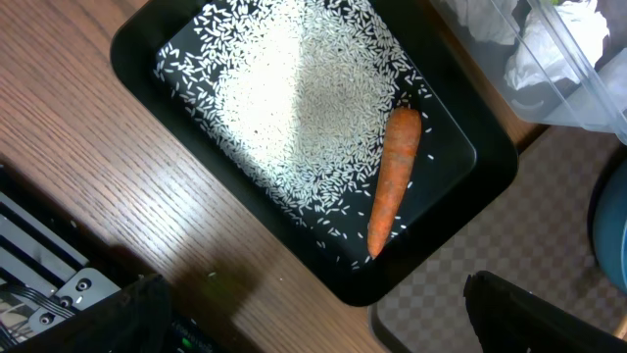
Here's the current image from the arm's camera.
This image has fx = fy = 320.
Q1. The point at [295, 267] — depth?
(1) 0.143 metres
(2) 0.204 metres
(3) 0.291 metres
A1. (3)

Q2. The point at [570, 150] further away than the point at [246, 37]?
(1) Yes
(2) No
A2. (1)

Q3. the point at [200, 108] vs the point at [506, 256], which is further away
(1) the point at [200, 108]
(2) the point at [506, 256]
A3. (2)

Q4. The point at [348, 225] is how far from the camera?
(1) 0.523 metres
(2) 0.286 metres
A4. (2)

